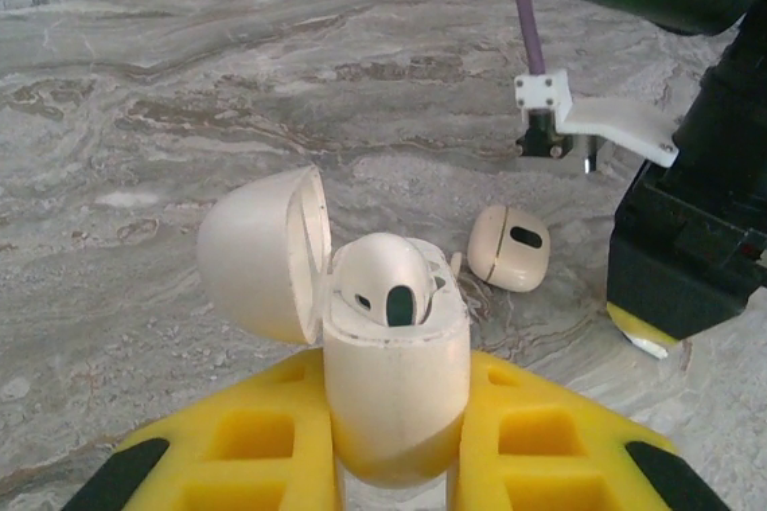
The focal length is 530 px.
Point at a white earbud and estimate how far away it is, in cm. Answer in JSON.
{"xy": [382, 276], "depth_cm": 6.9}
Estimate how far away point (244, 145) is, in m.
0.352
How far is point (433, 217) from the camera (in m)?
0.330
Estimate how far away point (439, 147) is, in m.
0.382
